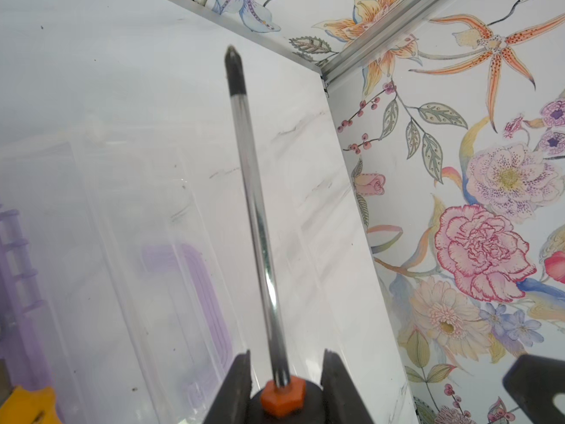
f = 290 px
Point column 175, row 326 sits 10 in from the camera.
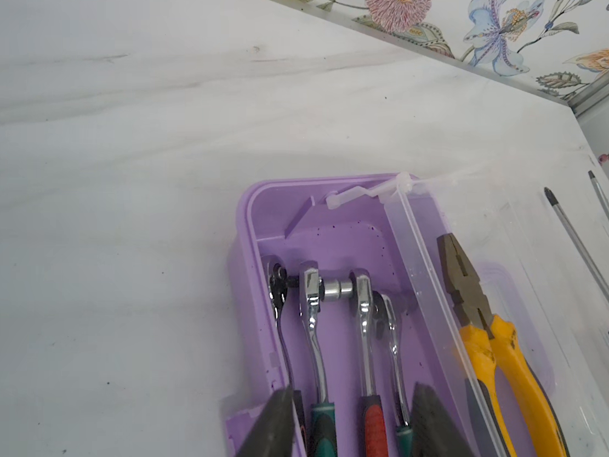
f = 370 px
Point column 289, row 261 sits 11 in from the camera.
